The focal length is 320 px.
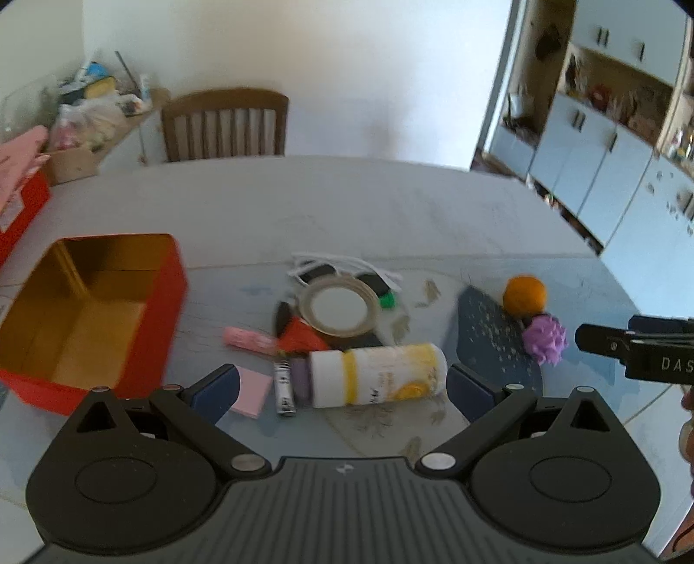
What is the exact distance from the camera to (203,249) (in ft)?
1.235

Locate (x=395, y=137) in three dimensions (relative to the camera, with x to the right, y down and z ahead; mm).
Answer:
(214, -622, 1219)

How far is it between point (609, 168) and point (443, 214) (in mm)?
1985

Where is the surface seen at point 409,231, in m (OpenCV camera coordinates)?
(0.093, -0.080, 0.445)

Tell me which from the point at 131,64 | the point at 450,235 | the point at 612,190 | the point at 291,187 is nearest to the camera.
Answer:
the point at 450,235

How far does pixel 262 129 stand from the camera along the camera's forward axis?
102.1cm

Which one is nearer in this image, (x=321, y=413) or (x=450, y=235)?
(x=321, y=413)

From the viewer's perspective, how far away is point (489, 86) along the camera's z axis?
3.553ft

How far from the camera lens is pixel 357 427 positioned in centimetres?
24.7

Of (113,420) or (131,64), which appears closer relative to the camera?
(113,420)

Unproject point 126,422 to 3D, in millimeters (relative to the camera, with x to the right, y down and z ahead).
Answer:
(-56, 34, 65)

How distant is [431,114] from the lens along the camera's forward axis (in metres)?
1.165

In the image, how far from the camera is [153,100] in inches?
31.91

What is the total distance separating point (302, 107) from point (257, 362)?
1078 millimetres

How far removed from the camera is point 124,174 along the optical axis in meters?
0.504

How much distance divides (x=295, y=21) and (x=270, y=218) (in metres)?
0.893

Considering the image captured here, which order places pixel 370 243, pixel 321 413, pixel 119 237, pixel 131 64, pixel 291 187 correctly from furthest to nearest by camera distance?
pixel 131 64 → pixel 291 187 → pixel 370 243 → pixel 119 237 → pixel 321 413

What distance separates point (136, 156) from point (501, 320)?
36.65 inches

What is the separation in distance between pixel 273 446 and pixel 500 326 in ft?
0.886

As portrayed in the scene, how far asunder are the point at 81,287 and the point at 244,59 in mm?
980

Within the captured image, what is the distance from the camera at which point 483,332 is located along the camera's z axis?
1.085ft

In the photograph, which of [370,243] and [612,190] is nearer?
[370,243]

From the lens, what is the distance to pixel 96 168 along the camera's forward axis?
19.69 inches
